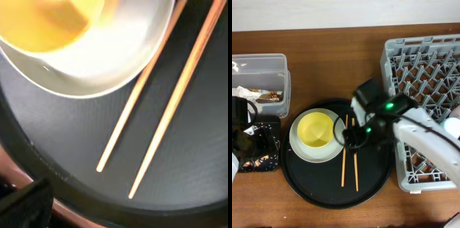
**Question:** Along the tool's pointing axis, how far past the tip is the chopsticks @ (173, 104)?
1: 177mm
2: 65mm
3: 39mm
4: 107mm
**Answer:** 4

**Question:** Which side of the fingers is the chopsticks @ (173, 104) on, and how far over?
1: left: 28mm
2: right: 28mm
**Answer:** 2

